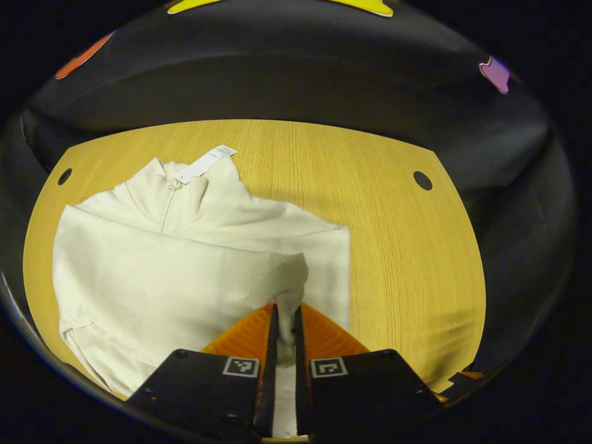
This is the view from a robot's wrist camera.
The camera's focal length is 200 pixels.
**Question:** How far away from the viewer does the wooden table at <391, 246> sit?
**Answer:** Around 0.252 metres

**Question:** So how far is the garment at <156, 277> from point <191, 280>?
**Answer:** Around 0.046 metres

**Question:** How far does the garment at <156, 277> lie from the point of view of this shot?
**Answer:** Around 0.172 metres

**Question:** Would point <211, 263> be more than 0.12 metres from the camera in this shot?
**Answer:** Yes

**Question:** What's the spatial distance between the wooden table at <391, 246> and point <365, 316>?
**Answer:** Around 0.114 metres

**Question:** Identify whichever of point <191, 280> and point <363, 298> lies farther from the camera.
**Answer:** Point <363, 298>

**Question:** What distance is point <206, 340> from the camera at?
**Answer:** Around 0.146 metres

